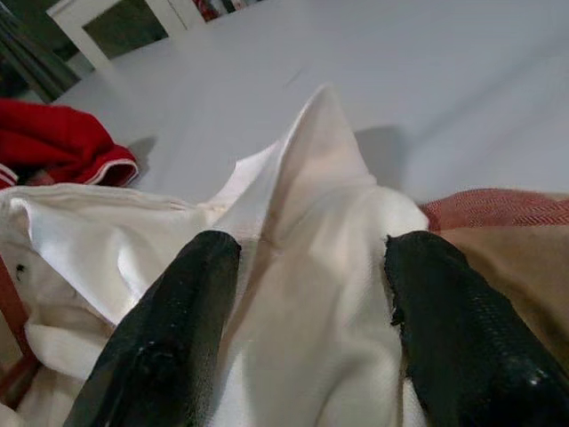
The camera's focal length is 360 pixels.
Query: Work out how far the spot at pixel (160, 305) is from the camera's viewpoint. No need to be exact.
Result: approximately 0.07m
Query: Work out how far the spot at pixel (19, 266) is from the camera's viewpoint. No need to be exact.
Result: approximately 0.15m
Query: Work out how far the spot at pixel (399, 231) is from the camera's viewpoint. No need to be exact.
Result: approximately 0.11m
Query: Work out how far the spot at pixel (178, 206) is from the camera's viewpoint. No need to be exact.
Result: approximately 0.19m
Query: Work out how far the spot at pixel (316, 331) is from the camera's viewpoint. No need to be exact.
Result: approximately 0.09m
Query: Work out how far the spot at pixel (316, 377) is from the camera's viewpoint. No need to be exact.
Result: approximately 0.09m
